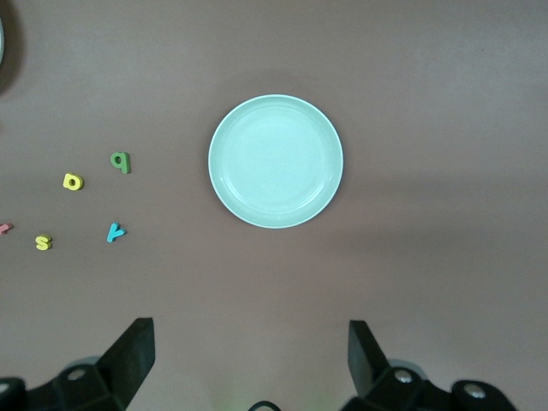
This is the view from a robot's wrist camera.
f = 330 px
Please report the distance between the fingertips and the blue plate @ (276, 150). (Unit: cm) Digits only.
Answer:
37.0
